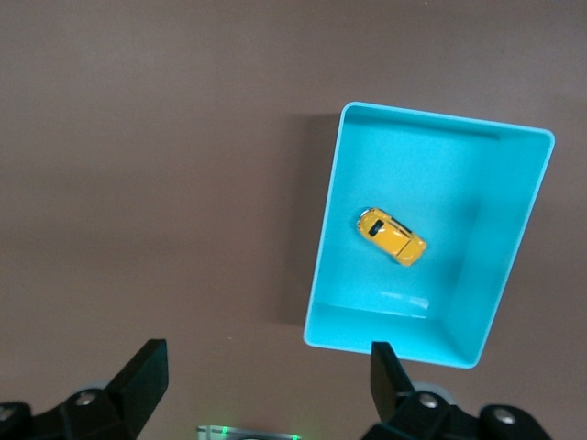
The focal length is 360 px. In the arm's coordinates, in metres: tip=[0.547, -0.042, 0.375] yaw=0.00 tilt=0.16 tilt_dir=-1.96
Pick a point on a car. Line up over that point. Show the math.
Car: pixel (382, 229)
Where the gripper would land: (301, 195)
Error right in the image ~ 0.114 m
Error up in the image ~ -0.041 m
Image right, in the arm's axes = (cos(yaw), sin(yaw)) = (cos(0.00), sin(0.00)) = (1.000, 0.000)
Image up, in the arm's axes = (-sin(yaw), cos(yaw)) = (0.000, 1.000)
Move = error right * image right + error up * image up = 0.114 * (1.000, 0.000) + (-0.041) * (0.000, 1.000) = (0.114, -0.041) m
Target = tip + move = (0.547, -0.042) + (0.114, -0.041) = (0.661, -0.083) m
Distance to move = sqrt(0.114**2 + (-0.041)**2) = 0.121 m
Lined up before the move (within 0.02 m)? 0.121 >= 0.02, so no
